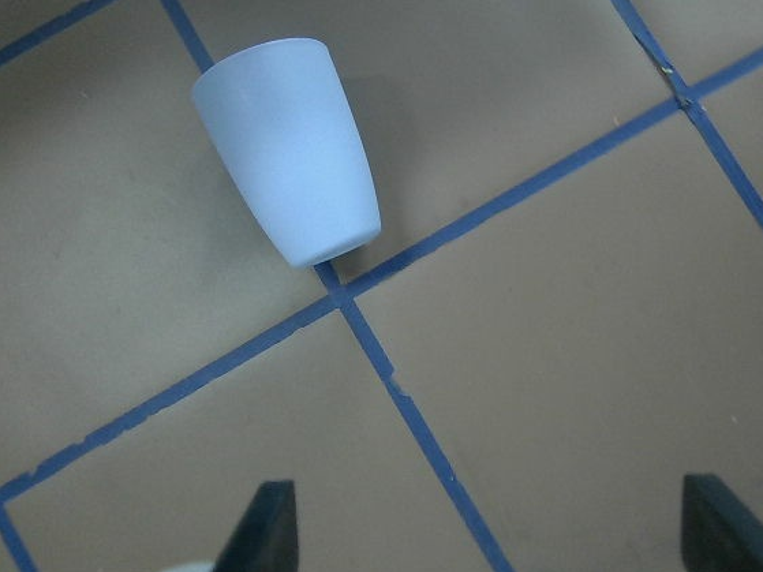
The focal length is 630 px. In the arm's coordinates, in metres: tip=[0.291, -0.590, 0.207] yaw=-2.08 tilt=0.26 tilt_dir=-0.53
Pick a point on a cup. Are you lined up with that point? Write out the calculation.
Cup: pixel (273, 108)
Where the gripper would land: (462, 420)
Gap right in the image ~ -0.092 m
Gap up in the image ~ 0.159 m
Image right, in the arm's axes = (cos(yaw), sin(yaw)) = (cos(-2.08), sin(-2.08)) = (-0.487, -0.873)
Image up, in the arm's axes = (-sin(yaw), cos(yaw)) = (0.873, -0.487)
Move = gap right * image right + gap up * image up = -0.092 * (-0.487, -0.873) + 0.159 * (0.873, -0.487) = (0.184, 0.003) m
New position = tip + move = (0.291, -0.590) + (0.184, 0.003) = (0.475, -0.587) m
Length of the move = sqrt(0.184**2 + 0.003**2) = 0.184 m
Lined up (within 0.02 m)? 0.184 >= 0.02, so no
